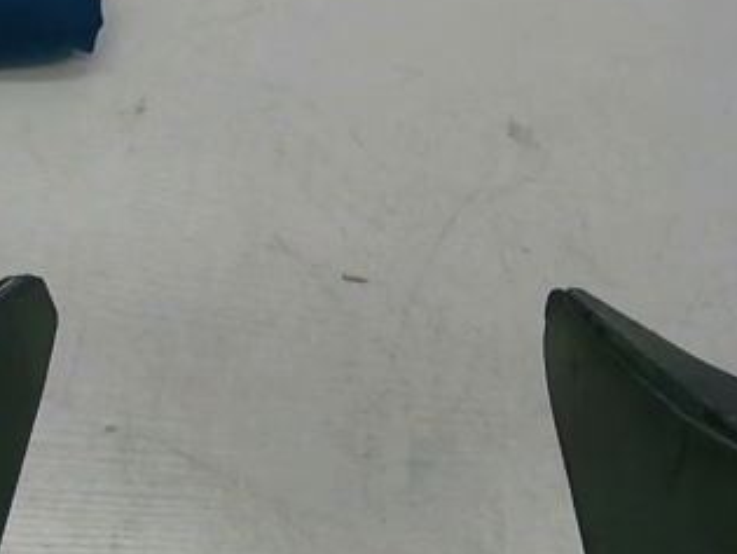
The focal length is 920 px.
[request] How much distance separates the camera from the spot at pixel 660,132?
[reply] 50.9 centimeters.
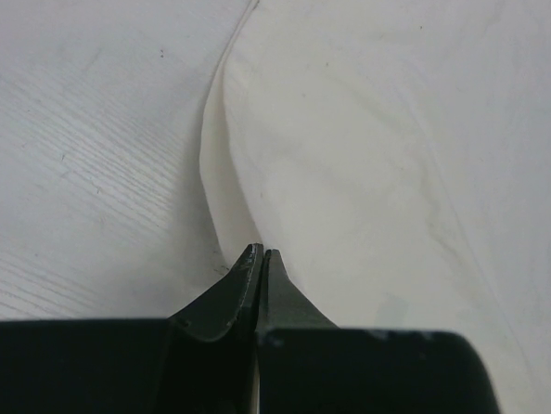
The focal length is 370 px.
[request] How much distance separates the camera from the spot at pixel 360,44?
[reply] 27.7 centimeters.
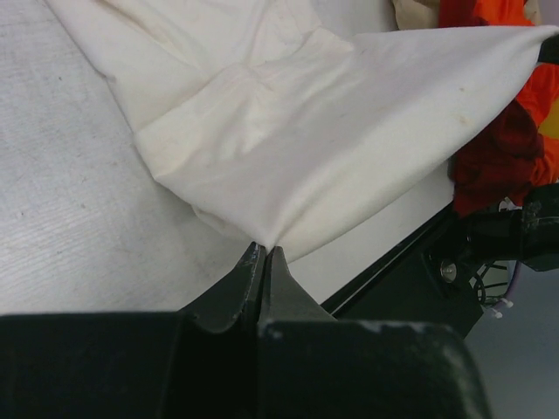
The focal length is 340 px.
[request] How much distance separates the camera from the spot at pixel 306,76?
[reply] 30.8 centimeters.
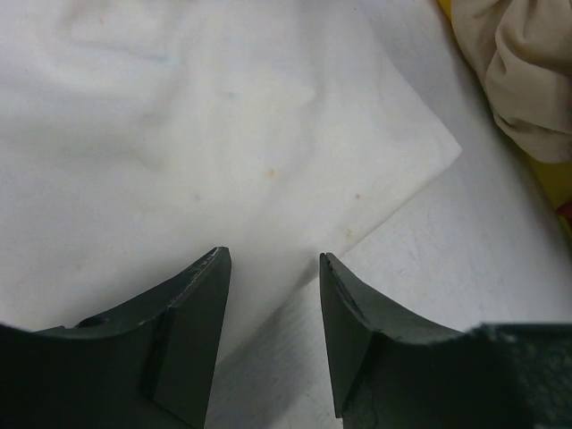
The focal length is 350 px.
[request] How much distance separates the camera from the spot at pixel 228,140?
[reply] 16.8 centimeters.
